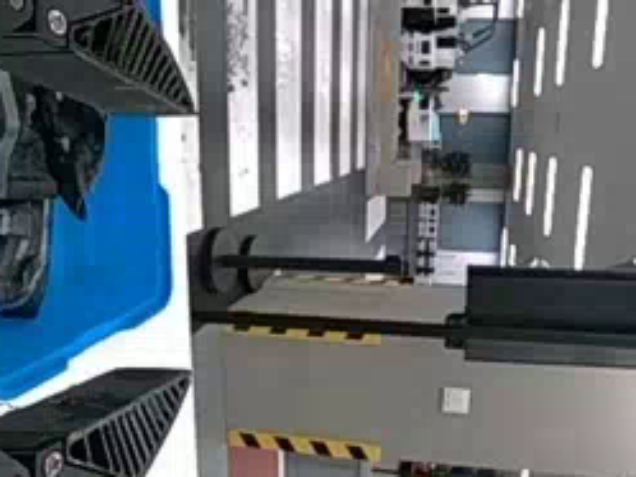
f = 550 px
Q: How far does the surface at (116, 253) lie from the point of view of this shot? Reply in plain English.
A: 58 cm from the camera.
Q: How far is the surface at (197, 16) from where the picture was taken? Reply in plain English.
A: I'd estimate 242 cm.
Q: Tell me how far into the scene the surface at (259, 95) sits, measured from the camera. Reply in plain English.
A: Estimated at 318 cm.
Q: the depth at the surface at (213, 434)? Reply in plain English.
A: I'd estimate 277 cm.
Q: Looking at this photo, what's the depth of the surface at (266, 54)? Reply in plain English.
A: Estimated at 326 cm.
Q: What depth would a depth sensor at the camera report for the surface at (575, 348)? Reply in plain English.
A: Estimated at 175 cm.
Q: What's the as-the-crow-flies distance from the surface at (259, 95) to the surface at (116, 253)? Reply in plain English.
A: Just about 274 cm.
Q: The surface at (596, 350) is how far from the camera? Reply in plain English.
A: That's 174 cm.
